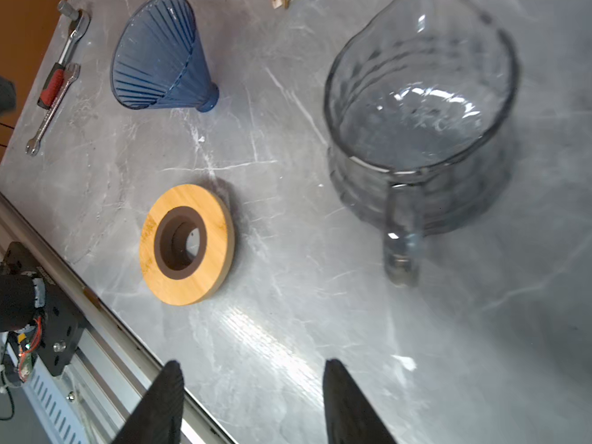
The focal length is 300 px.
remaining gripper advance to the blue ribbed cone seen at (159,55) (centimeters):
24
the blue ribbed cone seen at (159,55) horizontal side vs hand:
left
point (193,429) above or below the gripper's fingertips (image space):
below
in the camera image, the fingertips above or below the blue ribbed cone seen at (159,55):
below
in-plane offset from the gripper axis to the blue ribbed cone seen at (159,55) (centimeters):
left 9; up 8
